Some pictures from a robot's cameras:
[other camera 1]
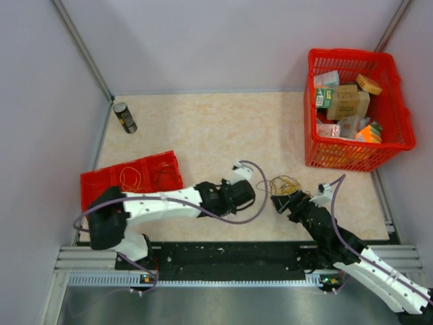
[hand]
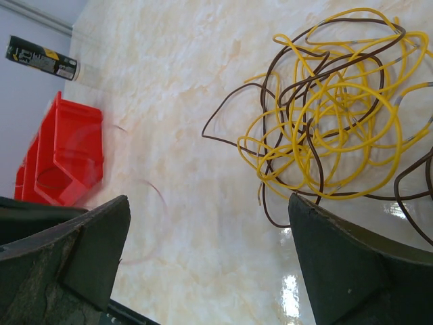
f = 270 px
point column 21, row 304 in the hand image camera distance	2.5 in.
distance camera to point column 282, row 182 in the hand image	7.9 in.
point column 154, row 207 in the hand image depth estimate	12.9 in.
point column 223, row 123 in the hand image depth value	10.1 in.
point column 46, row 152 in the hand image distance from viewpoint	21.8 in.
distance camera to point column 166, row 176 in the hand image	12.5 in.
